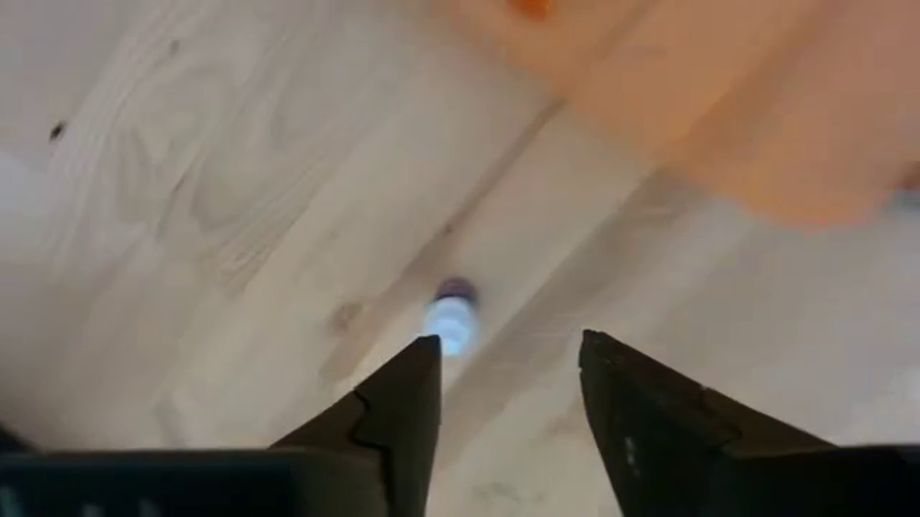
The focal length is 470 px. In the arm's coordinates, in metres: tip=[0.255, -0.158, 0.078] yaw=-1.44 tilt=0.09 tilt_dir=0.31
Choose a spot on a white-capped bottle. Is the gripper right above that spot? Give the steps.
White-capped bottle: pixel (453, 312)
Going straight down, the gripper lands at: (492, 256)
Error right in the image ≈ -0.016 m
Error up in the image ≈ -0.021 m
Image right, in the arm's axes = (cos(yaw), sin(yaw)) = (cos(-1.44), sin(-1.44)) = (0.130, -0.991)
Image up, in the arm's axes = (-sin(yaw), cos(yaw)) = (0.991, 0.130)
Move = error right × image right + error up × image up = -0.016 × (0.130, -0.991) + (-0.021) × (0.991, 0.130) = (-0.023, 0.013) m
Goal = tip + move = (0.255, -0.158) + (-0.023, 0.013) = (0.232, -0.145) m
Distance to move = √((-0.023)² + 0.013²) = 0.026 m
Lined up (within 0.02 m)? 0.026 ≥ 0.02, so no
